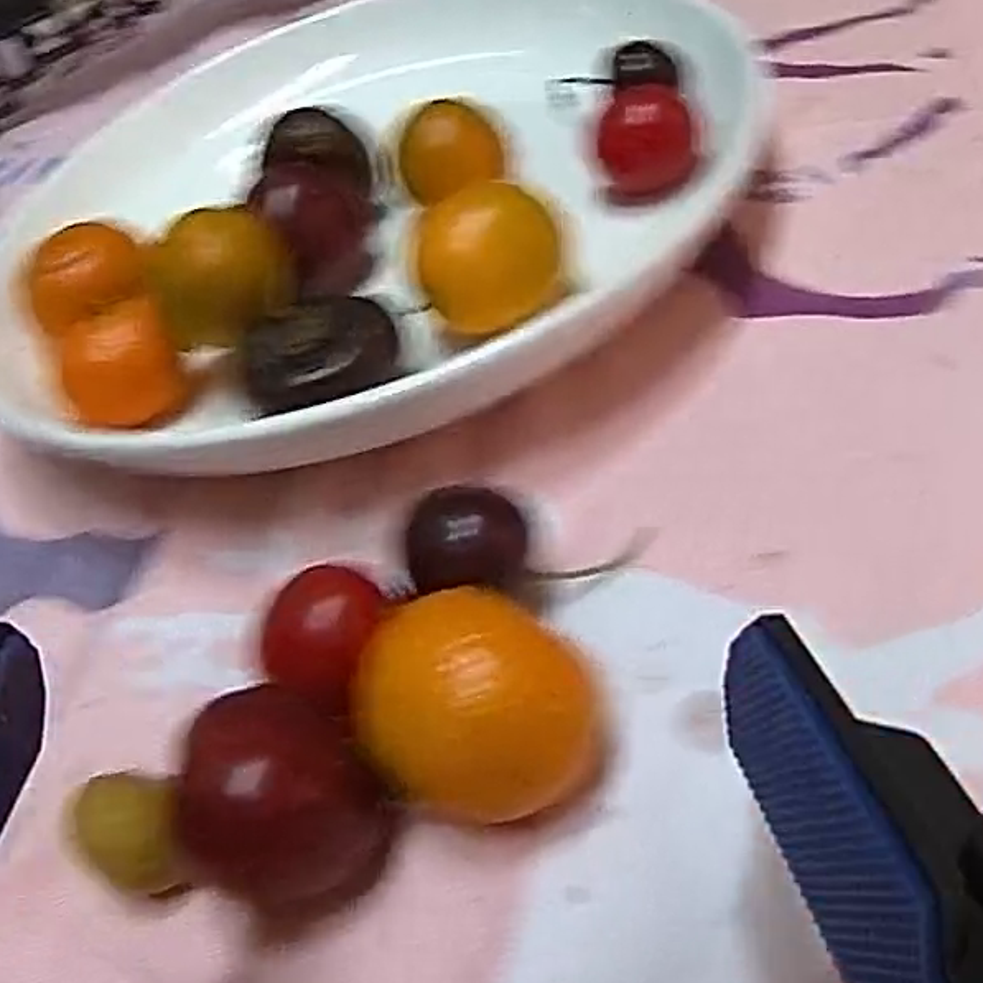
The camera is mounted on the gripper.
The answer for where the white oval plate at pixel 483,35 is vertically in the image relative to the dark cherry at pixel 465,534 is up.
The position of the red tomato at pixel 647,132, relative to the white oval plate at pixel 483,35 in the camera's left/right, up/down and forward/back directions, is 3.3 cm right, 6.4 cm down and 11.3 cm back.
The red tomato at pixel 647,132, when compared with the dark cherry at pixel 465,534 in the photo, sits on the right.
